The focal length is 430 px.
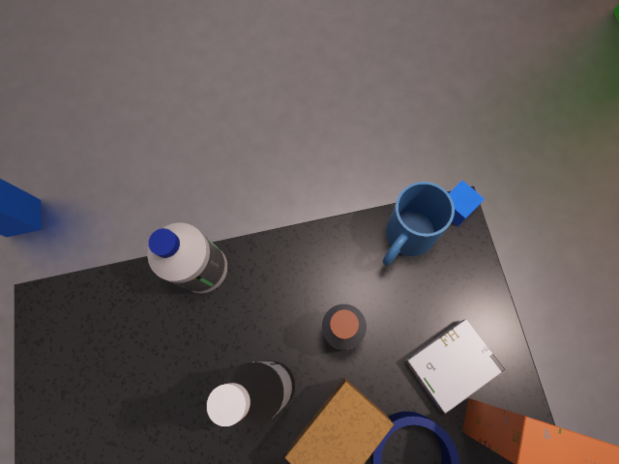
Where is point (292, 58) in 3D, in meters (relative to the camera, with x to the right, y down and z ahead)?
(-0.067, -0.688, 1.705)

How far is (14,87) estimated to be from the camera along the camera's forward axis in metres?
1.75

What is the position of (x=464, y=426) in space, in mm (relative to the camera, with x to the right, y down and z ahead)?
(186, 233, 514)

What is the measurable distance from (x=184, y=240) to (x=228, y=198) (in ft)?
3.58

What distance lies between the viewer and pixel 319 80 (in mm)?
1668

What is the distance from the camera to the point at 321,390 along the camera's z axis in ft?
1.78

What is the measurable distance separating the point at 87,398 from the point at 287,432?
265 mm

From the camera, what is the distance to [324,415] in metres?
0.45

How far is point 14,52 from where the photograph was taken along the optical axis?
5.918ft

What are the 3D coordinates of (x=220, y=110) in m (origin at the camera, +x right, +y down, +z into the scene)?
(-0.345, -0.468, 1.660)

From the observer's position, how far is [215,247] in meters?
0.55

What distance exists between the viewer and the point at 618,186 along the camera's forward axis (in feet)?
4.83

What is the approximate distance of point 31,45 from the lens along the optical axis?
180.8cm

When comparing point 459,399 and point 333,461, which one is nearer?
point 333,461

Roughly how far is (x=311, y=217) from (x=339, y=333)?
42.33 inches

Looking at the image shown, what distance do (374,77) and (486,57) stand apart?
435 millimetres

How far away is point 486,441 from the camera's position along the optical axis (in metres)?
0.43

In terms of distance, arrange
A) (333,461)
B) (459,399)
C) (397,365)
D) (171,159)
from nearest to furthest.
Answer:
(333,461) → (459,399) → (397,365) → (171,159)

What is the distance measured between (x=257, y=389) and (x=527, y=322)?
1244 mm

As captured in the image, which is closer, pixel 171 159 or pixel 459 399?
pixel 459 399

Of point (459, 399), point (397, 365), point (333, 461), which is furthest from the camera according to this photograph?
point (397, 365)

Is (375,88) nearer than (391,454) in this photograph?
No

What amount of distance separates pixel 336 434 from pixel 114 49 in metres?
1.84
